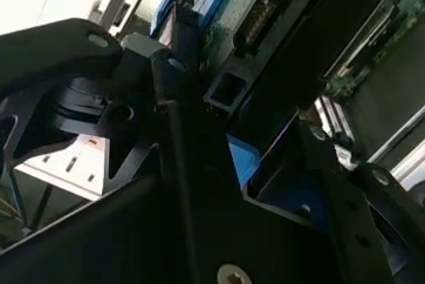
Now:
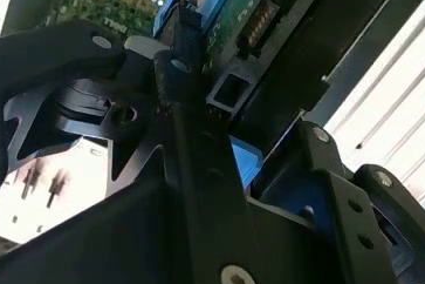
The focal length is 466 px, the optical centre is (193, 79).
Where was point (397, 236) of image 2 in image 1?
on the gripper
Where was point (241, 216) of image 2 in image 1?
on the gripper
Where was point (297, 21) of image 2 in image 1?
moved
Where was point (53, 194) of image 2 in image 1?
hidden
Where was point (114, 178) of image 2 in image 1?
on the gripper
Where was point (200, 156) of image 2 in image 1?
on the gripper
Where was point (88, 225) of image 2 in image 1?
on the gripper
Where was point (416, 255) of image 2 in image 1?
on the gripper
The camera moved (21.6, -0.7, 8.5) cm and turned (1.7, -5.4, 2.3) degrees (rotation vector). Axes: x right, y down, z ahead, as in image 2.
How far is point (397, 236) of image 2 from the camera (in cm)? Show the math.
Same point in image 1: it moves with the camera, so can't triangulate
Estimated depth ≈ 11.1 cm
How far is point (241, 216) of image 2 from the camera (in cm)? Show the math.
Same point in image 1: it moves with the camera, so can't triangulate
Estimated depth ≈ 8.0 cm
